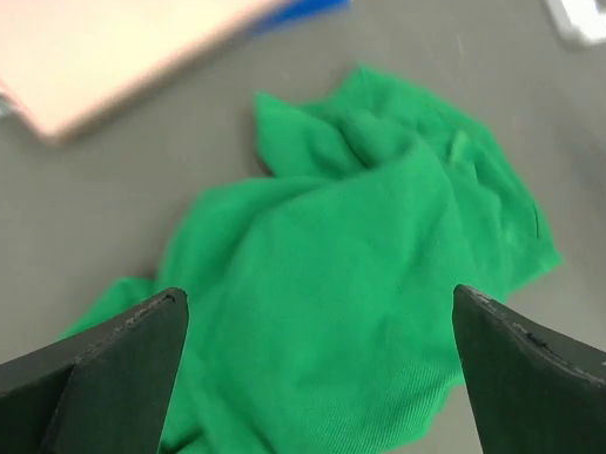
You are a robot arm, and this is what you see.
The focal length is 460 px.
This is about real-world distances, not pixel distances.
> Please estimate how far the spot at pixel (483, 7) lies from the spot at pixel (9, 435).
46.0 cm or so.
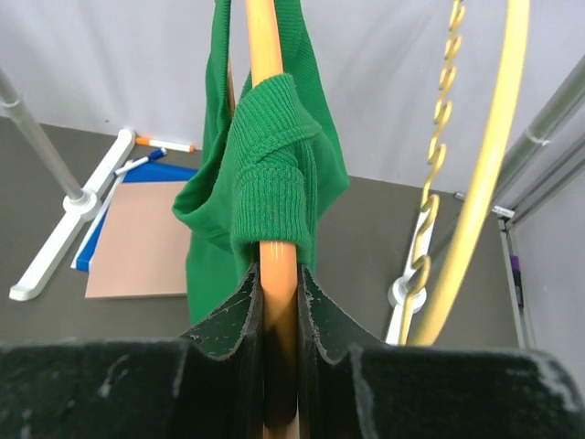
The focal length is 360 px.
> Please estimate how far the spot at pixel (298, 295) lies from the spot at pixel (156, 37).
57.6 cm or so.
